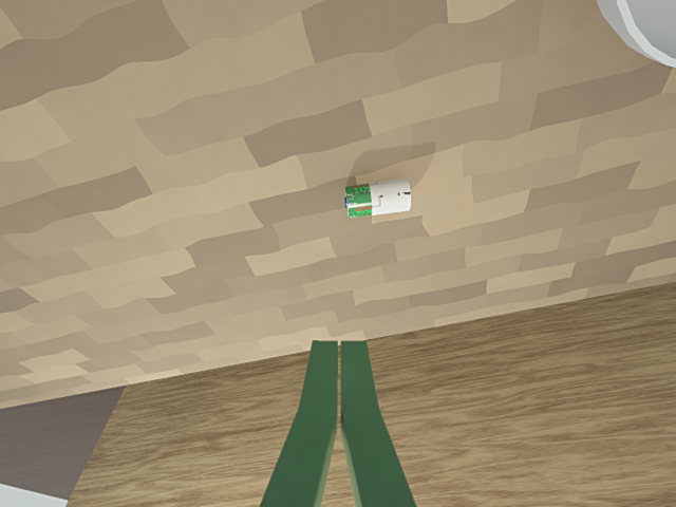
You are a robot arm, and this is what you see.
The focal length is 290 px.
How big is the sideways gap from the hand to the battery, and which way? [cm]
2.9 cm to the right

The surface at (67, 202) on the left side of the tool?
Yes

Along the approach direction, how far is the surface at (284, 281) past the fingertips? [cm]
17.3 cm

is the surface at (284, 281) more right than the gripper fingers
No

